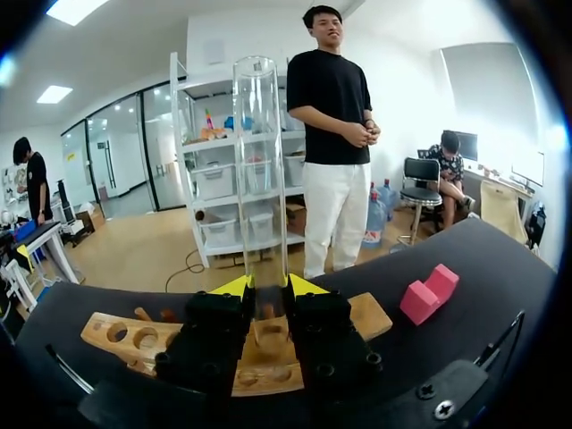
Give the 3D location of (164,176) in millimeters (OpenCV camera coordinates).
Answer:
(-1890, -551, 2831)

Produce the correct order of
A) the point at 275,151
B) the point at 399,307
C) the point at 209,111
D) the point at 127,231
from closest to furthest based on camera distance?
the point at 275,151 < the point at 399,307 < the point at 209,111 < the point at 127,231

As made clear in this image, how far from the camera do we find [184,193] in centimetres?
124.2

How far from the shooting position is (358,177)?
0.870m

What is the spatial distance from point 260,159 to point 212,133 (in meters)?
1.341

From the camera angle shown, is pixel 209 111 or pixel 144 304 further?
pixel 209 111

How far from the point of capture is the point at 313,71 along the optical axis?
664mm

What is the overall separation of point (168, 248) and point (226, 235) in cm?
86.3

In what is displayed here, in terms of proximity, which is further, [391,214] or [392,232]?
[391,214]

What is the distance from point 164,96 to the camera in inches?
92.39

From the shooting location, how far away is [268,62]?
0.079m

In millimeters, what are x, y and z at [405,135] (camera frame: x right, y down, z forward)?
(1622, -911, 1813)

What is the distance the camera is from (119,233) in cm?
215.9

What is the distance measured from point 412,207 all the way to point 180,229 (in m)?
3.154

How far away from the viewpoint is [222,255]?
62.87 inches

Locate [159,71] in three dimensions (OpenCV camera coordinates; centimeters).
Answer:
(-191.4, -227.0, 207.2)

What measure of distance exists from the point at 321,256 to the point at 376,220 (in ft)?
2.238

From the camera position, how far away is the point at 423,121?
1.716 meters

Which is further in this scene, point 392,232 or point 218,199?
point 392,232

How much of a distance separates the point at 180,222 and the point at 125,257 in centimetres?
98.3

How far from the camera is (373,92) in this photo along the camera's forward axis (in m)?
1.639

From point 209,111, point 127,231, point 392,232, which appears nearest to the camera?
point 209,111

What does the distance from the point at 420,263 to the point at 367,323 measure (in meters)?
0.241
